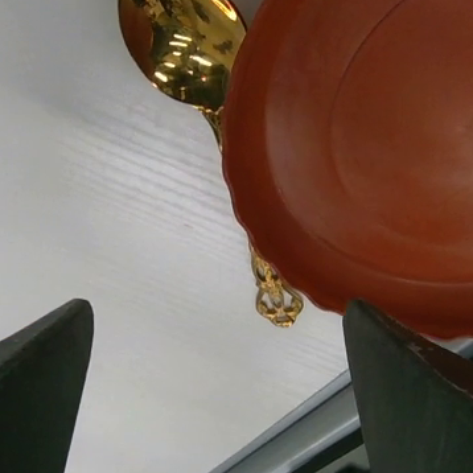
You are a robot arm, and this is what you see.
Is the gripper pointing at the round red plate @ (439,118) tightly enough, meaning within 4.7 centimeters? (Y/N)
N.

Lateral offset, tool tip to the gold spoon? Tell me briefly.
0.9 centimeters to the left or so.

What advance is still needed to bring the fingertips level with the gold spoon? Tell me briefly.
Roughly 5.3 centimeters.

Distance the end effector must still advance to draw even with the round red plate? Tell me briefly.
Approximately 5.4 centimeters.

